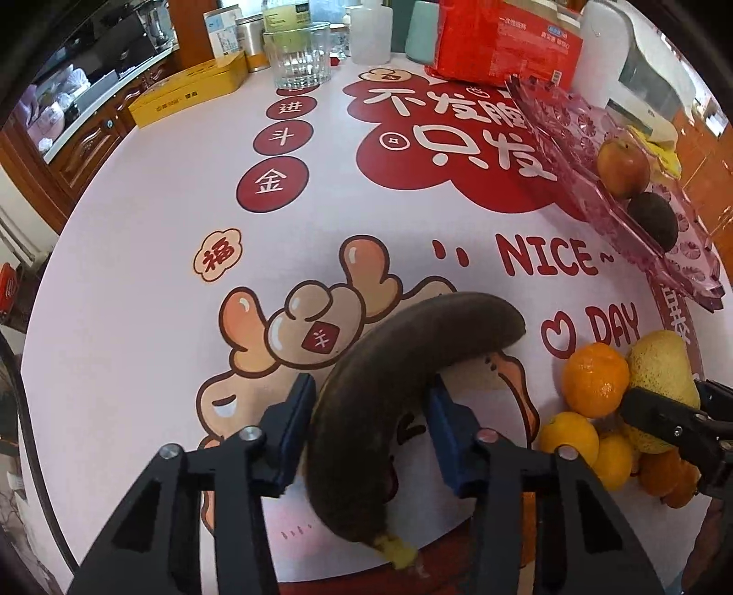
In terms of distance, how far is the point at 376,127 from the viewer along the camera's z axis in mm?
215

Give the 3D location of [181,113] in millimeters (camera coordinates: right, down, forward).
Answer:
(-260, -278, 260)

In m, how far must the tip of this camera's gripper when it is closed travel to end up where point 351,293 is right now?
0.047

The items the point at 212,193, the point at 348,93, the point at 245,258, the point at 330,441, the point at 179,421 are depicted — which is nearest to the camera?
the point at 330,441

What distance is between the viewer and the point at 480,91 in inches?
10.95

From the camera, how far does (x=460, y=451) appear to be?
0.234ft

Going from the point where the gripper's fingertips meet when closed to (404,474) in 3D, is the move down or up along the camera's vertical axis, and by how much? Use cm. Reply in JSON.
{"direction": "down", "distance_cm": 4.0}

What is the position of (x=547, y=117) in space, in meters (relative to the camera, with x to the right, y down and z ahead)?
(0.187, -0.197, 0.191)

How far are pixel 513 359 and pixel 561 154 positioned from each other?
0.122m

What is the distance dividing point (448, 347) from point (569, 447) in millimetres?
62

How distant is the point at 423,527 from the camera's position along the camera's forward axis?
10.0 centimetres

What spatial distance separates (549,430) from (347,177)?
0.197 m

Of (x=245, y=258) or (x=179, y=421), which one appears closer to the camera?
(x=179, y=421)

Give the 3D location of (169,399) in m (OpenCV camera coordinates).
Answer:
(-0.107, 0.048, 0.121)

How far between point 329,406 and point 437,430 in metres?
0.039

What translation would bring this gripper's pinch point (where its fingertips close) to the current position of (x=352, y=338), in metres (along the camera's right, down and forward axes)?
(-0.006, -0.021, 0.007)

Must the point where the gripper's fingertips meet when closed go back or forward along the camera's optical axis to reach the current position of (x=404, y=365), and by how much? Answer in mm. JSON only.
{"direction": "back", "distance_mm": 27}

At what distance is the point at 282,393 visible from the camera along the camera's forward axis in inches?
4.95

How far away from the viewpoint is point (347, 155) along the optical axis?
0.196m

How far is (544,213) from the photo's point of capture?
0.586ft

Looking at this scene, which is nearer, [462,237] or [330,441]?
[330,441]

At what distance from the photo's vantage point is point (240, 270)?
6.00 inches

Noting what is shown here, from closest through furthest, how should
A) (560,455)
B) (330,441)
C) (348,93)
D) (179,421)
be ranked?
(560,455)
(330,441)
(179,421)
(348,93)

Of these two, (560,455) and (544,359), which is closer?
(560,455)

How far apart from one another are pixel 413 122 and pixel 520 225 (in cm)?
14.3

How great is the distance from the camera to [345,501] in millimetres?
86

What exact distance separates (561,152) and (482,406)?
14.7 cm
